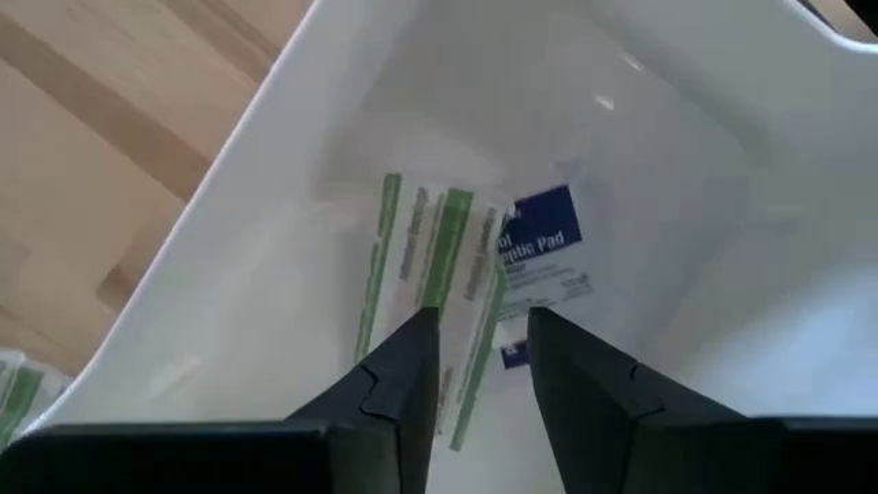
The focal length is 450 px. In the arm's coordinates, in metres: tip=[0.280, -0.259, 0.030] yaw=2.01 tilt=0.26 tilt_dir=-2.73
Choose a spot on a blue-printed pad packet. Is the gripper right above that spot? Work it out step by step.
Blue-printed pad packet: at (541, 254)
Where the gripper would land: (480, 297)
Gap right in the image ≈ 0.018 m
Gap up in the image ≈ 0.013 m
Image right, in the arm's axes = (cos(yaw), sin(yaw)) = (cos(2.01), sin(2.01)) = (-0.425, 0.905)
Image up, in the arm's axes = (-sin(yaw), cos(yaw)) = (-0.905, -0.425)
Move = gap right * image right + gap up * image up = 0.018 * (-0.425, 0.905) + 0.013 * (-0.905, -0.425) = (-0.019, 0.011) m
Goal = tip + move = (0.280, -0.259) + (-0.019, 0.011) = (0.261, -0.248) m
Length of the move = sqrt((-0.019)^2 + 0.011^2) = 0.022 m
Lined up (within 0.02 m)? 0.022 >= 0.02, so no
